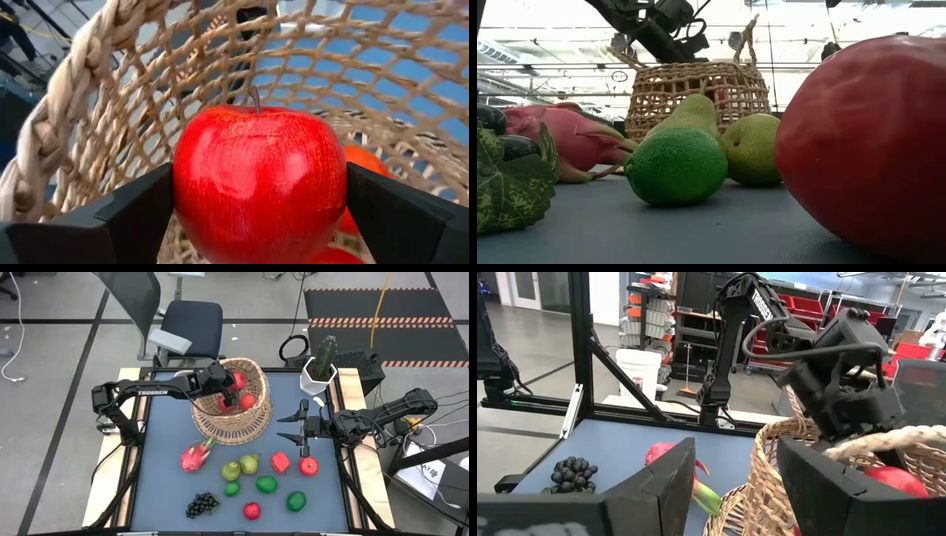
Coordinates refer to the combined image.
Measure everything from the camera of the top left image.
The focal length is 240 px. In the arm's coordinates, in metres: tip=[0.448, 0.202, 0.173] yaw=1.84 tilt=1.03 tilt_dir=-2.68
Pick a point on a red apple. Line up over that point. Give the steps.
Red apple: pixel (258, 184)
Spot straight below the gripper: (258, 175)
Gap right in the image ≈ 0.006 m
Gap up in the image ≈ -0.016 m
Image right, in the arm's axes = (cos(yaw), sin(yaw)) = (cos(1.84), sin(1.84)) = (-0.266, 0.964)
Image up, in the arm's axes = (-sin(yaw), cos(yaw)) = (-0.964, -0.266)
Move = gap right * image right + gap up * image up = 0.006 * (-0.266, 0.964) + (-0.016) * (-0.964, -0.266) = (0.014, 0.010) m
Goal = tip + move = (0.448, 0.202) + (0.014, 0.010) = (0.462, 0.212) m
Length of the move = sqrt(0.014^2 + 0.010^2) = 0.017 m
Lined up before the move (within 0.02 m)? 0.017 < 0.02, so yes
